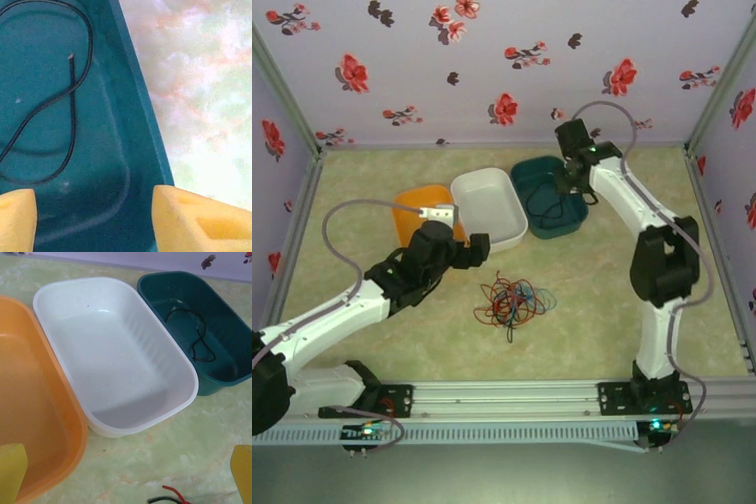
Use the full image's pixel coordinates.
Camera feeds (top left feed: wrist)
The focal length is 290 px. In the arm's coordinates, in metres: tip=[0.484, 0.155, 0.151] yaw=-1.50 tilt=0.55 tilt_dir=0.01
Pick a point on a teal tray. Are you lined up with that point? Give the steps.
Teal tray: pixel (12, 57)
Spot straight below the gripper: (87, 154)
Gap right in the picture ≈ -0.058 m
Gap up in the picture ≈ 0.076 m
Picture right, in the arm's axes = (cos(yaw), sin(yaw)) = (cos(-1.50), sin(-1.50)) = (0.071, -0.997)
Picture up, in the arm's axes = (-sin(yaw), cos(yaw)) = (0.997, 0.071)
Move = gap right × picture right + gap up × picture up = -0.058 × (0.071, -0.997) + 0.076 × (0.997, 0.071) = (0.072, 0.063) m
Target = tip + move = (0.484, 0.155) + (0.072, 0.063) = (0.556, 0.218) m
Length of the move = √(0.072² + 0.063²) = 0.096 m
Lined up (within 0.02 m)? 0.096 ≥ 0.02, so no
